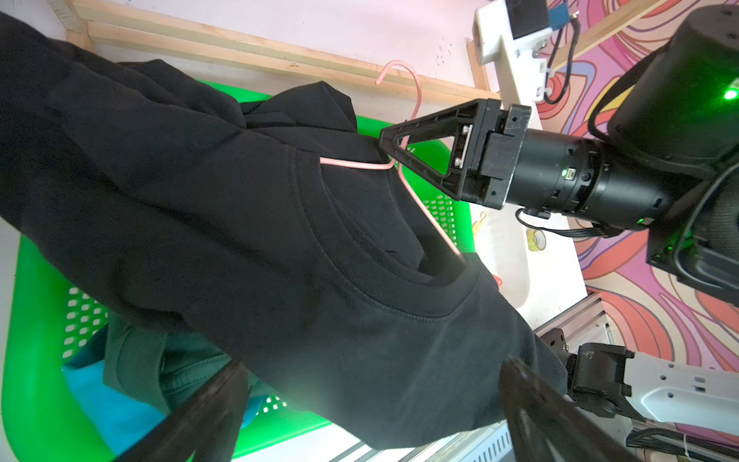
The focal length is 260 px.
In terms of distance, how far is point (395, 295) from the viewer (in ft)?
0.531

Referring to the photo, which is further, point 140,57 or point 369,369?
point 140,57

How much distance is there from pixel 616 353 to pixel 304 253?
0.463 metres

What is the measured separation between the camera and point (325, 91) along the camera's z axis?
0.763 feet

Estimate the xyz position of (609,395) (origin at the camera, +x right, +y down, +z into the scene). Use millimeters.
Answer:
(316, 209, 341)

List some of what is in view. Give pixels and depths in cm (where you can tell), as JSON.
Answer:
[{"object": "dark green t-shirt", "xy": [160, 360], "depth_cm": 14.5}, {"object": "black t-shirt", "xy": [239, 223], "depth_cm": 15.3}, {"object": "green basket", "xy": [28, 360]}, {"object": "pink wire hanger", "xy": [419, 95]}, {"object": "turquoise t-shirt", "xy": [112, 403], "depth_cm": 15.7}]

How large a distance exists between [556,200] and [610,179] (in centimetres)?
3.3

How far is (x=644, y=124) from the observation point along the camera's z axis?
156 mm

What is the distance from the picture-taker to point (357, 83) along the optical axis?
0.385 metres

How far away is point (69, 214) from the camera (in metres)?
0.142

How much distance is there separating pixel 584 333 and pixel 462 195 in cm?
60.5

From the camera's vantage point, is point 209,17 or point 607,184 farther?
point 209,17

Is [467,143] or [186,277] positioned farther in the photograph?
[467,143]

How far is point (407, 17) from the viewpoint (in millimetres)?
487

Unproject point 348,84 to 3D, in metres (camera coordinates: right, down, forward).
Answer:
(-0.034, -0.199, 0.384)

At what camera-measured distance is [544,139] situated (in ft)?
0.612

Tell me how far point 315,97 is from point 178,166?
0.411ft

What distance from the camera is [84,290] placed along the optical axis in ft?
0.459
